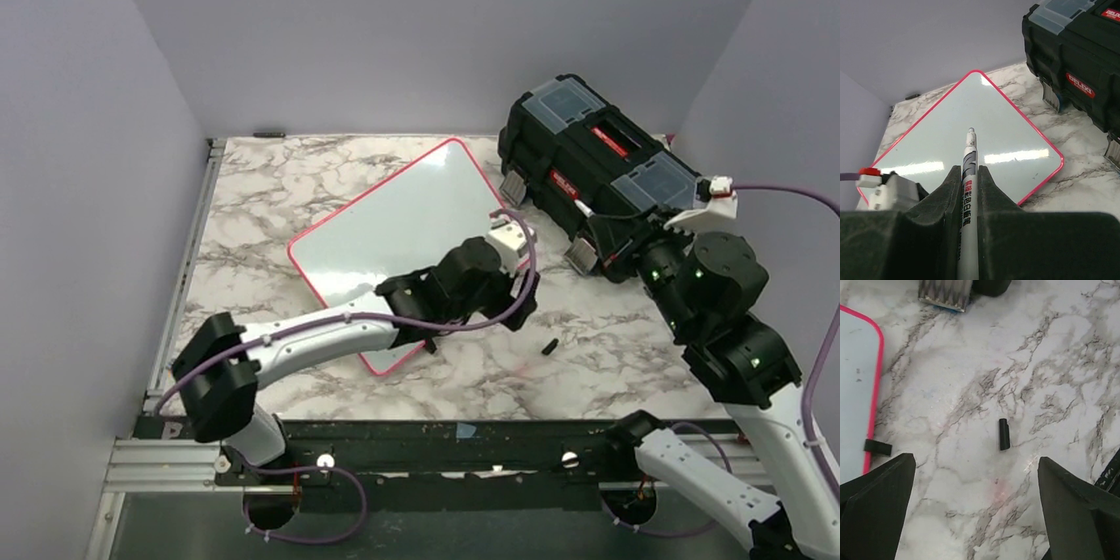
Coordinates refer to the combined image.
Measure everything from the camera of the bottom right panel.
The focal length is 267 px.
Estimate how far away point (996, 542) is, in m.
0.323
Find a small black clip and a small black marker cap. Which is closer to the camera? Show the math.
Small black clip: at (877, 446), depth ≈ 28.4 cm
Small black marker cap: at (1003, 434), depth ≈ 34.6 cm
Comparison: 28.4 < 34.6
Closer to the camera: small black clip
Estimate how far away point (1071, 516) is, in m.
0.092
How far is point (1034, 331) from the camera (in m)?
0.398
